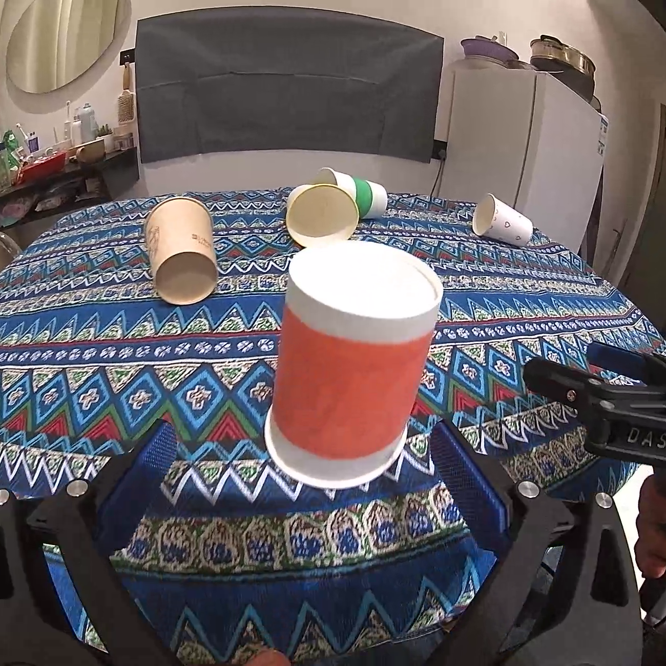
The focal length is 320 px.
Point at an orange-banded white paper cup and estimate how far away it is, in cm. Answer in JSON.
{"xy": [360, 313], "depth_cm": 8.5}
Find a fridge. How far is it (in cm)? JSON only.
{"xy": [525, 142], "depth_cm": 66.2}
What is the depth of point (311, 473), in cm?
13.3
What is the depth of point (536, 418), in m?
0.17
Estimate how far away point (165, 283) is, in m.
0.22
